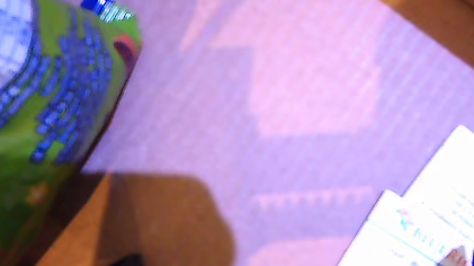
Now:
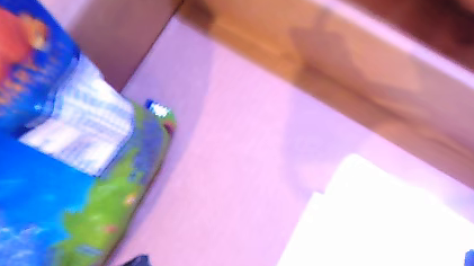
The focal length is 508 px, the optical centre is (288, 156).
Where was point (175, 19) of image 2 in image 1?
out of view
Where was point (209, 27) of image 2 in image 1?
out of view
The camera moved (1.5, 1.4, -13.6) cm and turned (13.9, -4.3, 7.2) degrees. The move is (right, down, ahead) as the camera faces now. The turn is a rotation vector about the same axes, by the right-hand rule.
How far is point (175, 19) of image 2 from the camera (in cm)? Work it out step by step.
In image 1: out of view, so can't triangulate
Depth ≈ 28.1 cm
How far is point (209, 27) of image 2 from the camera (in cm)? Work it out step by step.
In image 1: out of view, so can't triangulate
Depth ≈ 28.0 cm
